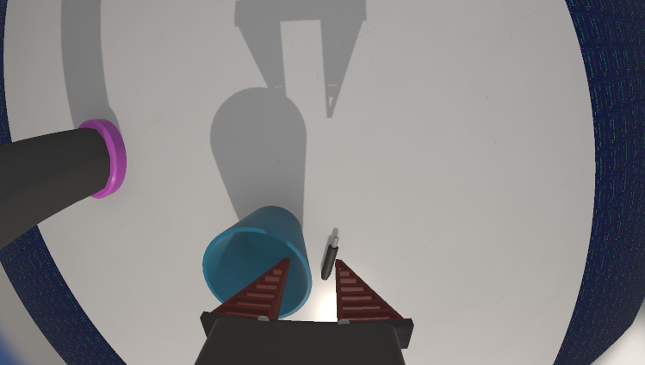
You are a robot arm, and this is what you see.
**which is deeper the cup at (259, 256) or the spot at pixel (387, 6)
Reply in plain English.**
When the cup at (259, 256) and the spot at pixel (387, 6) are compared by camera distance, the farther is the cup at (259, 256).

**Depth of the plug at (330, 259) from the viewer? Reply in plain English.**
The plug at (330, 259) is at a depth of 0.246 m.

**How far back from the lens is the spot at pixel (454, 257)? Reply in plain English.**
The spot at pixel (454, 257) has a depth from the camera of 0.257 m.

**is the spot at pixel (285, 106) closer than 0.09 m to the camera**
no

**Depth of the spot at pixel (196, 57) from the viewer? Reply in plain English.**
The z-distance from the camera to the spot at pixel (196, 57) is 0.209 m.

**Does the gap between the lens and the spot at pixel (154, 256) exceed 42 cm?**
no

